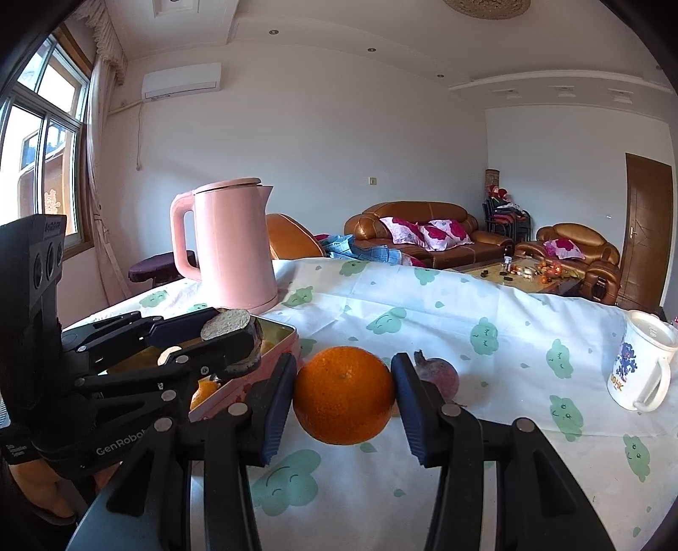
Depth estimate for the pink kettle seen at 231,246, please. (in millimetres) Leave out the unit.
385

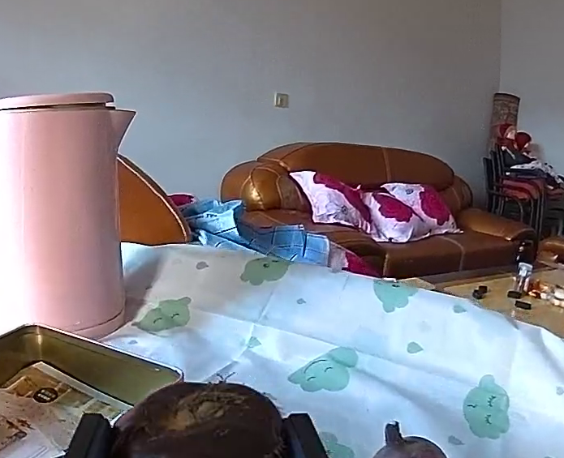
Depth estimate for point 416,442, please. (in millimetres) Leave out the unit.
261

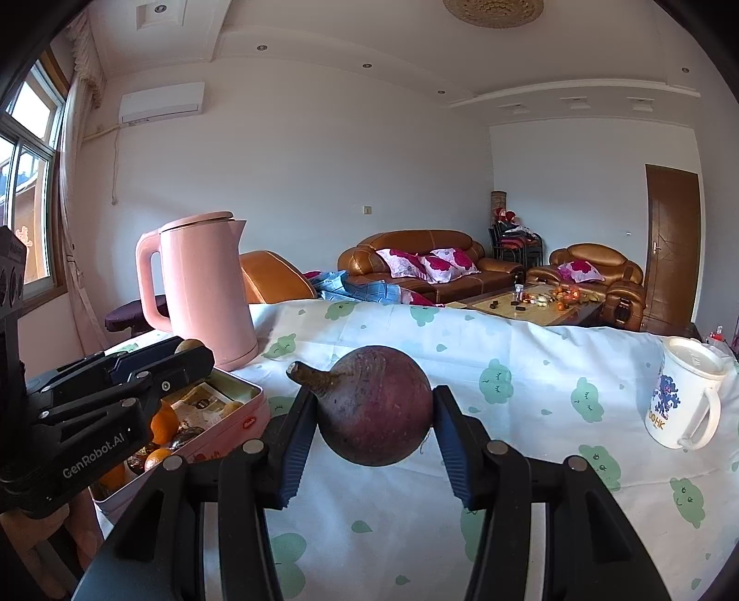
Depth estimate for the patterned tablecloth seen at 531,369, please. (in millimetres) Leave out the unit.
310

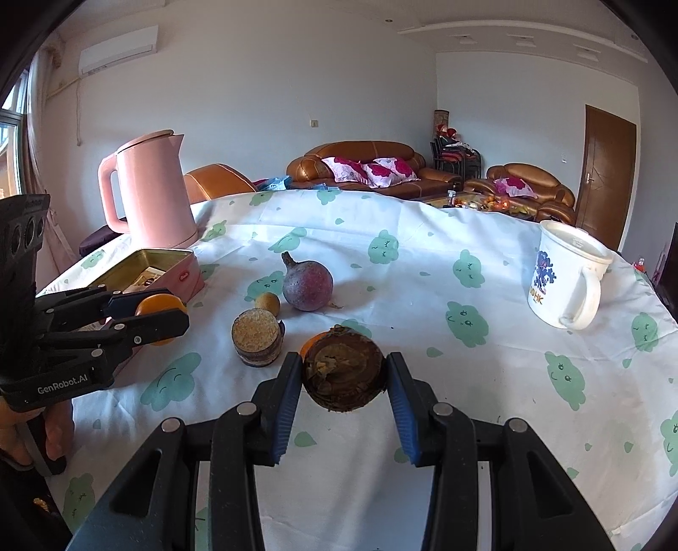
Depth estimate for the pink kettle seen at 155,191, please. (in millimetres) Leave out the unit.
337

